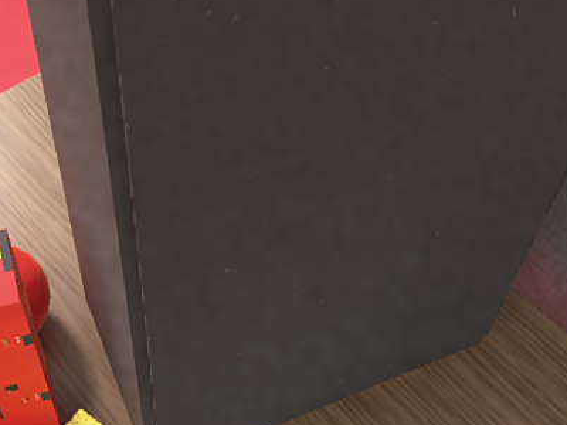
point 482,24/point 390,333 farther from lens	Point 390,333.
point 365,335 z distance from camera	67 cm.
distance from camera to point 448,213	57 cm.
